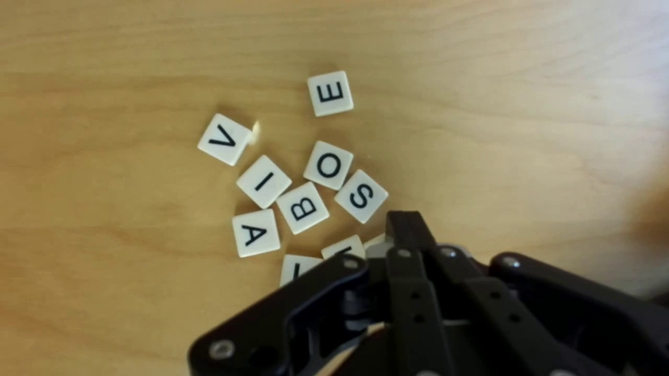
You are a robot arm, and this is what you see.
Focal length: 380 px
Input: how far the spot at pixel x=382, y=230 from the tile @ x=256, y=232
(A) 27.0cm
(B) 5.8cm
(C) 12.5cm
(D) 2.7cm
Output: (B)
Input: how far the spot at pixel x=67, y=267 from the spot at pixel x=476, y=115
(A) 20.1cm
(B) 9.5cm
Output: (A)
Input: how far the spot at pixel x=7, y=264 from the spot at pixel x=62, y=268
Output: 2.3cm
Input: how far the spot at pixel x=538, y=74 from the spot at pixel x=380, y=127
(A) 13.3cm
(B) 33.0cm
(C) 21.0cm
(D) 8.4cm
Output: (D)
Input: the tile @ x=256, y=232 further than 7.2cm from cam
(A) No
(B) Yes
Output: (B)
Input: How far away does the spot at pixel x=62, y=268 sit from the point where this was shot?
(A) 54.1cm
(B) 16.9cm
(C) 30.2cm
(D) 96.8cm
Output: (B)
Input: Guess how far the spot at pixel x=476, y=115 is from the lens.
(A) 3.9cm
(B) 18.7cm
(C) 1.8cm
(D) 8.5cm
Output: (B)
